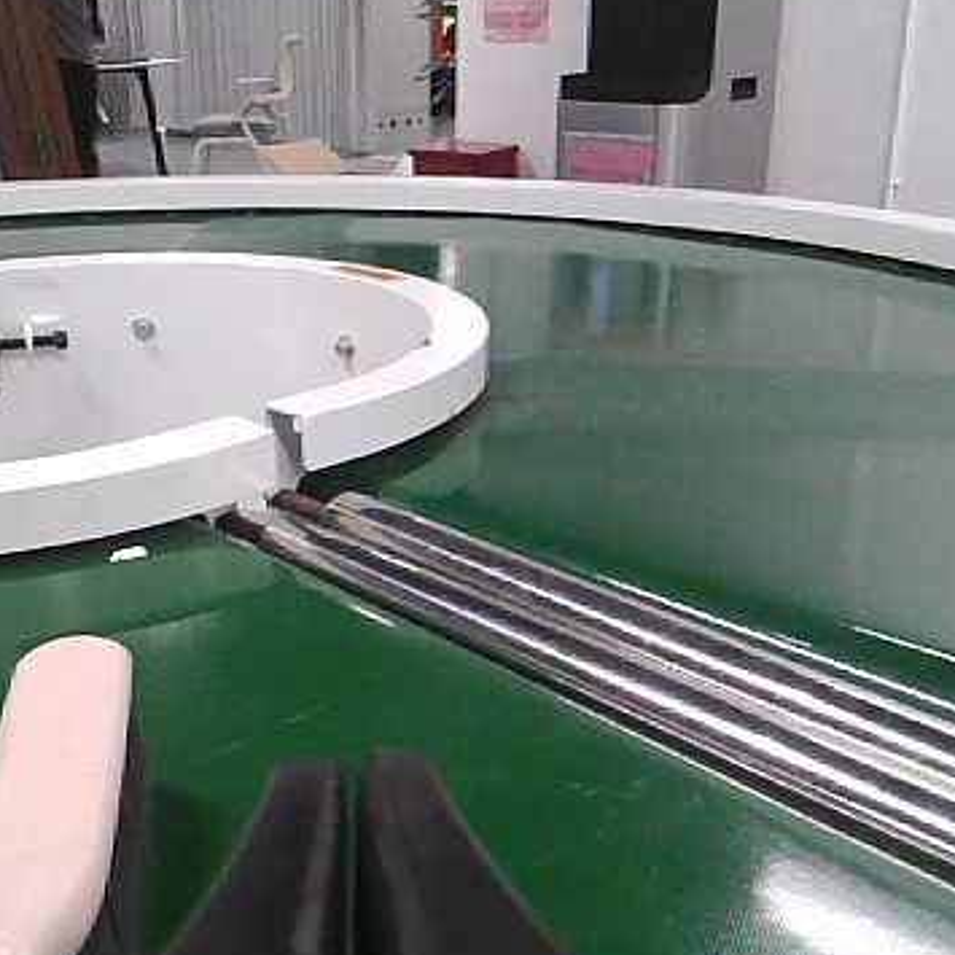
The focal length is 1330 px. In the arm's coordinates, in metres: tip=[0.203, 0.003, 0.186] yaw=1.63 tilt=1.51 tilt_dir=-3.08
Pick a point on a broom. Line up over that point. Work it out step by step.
Broom: at (60, 808)
Going straight down, the gripper lands: below the image
Gap right in the image ≈ -0.072 m
Gap up in the image ≈ 0.183 m
Image right, in the arm's axes = (cos(yaw), sin(yaw)) = (cos(1.63), sin(1.63)) = (-0.059, 0.998)
Image up, in the arm's axes = (-sin(yaw), cos(yaw)) = (-0.998, -0.059)
Move = gap right × image right + gap up × image up = -0.072 × (-0.059, 0.998) + 0.183 × (-0.998, -0.059) = (-0.178, -0.083) m
New position = tip + move = (0.203, 0.003) + (-0.178, -0.083) = (0.025, -0.080) m
Distance to move = √((-0.178)² + (-0.083)²) = 0.196 m
Already lined up (within 0.02 m)? 0.196 ≥ 0.02, so no
